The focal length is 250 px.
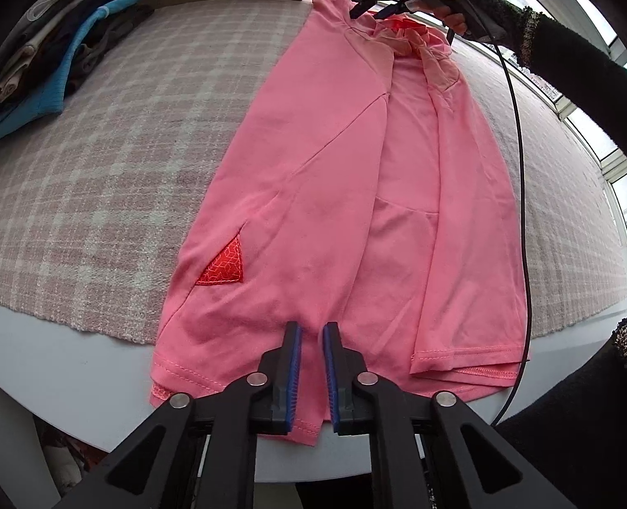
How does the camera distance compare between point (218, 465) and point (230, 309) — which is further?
point (230, 309)

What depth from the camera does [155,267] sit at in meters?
0.125

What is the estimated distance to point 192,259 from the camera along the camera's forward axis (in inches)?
4.75

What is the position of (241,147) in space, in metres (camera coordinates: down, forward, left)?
(-0.070, 0.150, 0.047)

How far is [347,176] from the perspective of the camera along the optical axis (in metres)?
0.155

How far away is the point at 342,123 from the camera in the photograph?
16.9cm

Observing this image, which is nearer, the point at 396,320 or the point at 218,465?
the point at 218,465

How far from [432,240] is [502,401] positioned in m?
0.150

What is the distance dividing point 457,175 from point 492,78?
0.434 m

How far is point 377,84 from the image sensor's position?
194mm

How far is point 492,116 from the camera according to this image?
0.852 feet

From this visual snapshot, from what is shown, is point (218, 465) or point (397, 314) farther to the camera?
point (397, 314)

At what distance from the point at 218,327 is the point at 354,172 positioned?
122 millimetres

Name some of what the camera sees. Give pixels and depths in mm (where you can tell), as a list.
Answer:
- pink shirt [338, 168]: 155 mm
- black cable [521, 168]

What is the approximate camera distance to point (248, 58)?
7.72 inches

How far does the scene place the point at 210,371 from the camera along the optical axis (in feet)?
0.357

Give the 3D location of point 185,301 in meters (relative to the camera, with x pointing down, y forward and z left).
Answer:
(0.024, 0.116, 0.065)

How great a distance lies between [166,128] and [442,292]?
23.1cm
